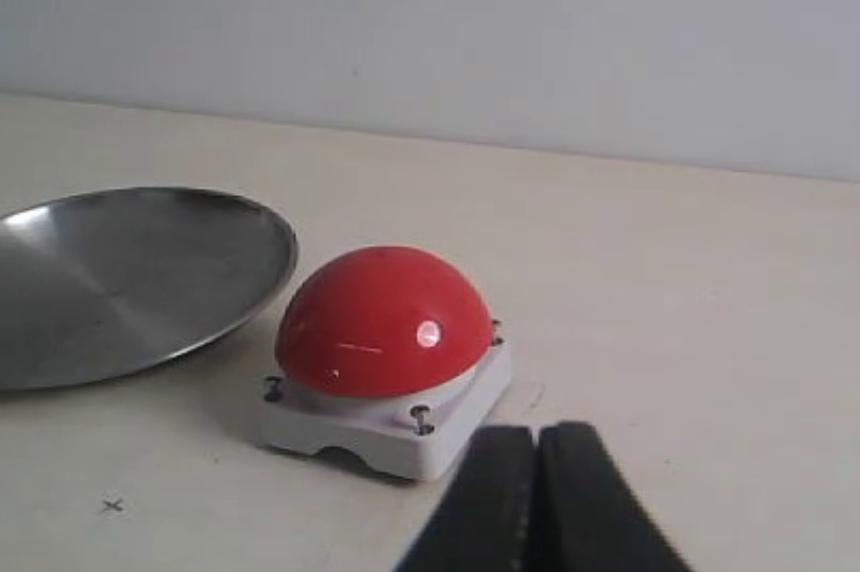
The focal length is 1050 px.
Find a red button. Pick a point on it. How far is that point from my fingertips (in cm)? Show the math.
Where the fingertips would meet: at (537, 503), depth ≈ 12.0 cm
Red button: at (388, 320), depth ≈ 40.9 cm
Forward = object depth − fingertip depth = 40.9 − 12.0 = 28.9 cm
Right of the fingertips ≈ -5.4 cm
Down from the fingertips ≈ 1.0 cm
Total distance = √(forward² + right² + down²) = √(28.9² + (-5.4)² + 1.0²) = 29.4 cm
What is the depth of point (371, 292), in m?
0.418
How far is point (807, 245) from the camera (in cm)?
60.0
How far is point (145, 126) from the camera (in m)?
0.781
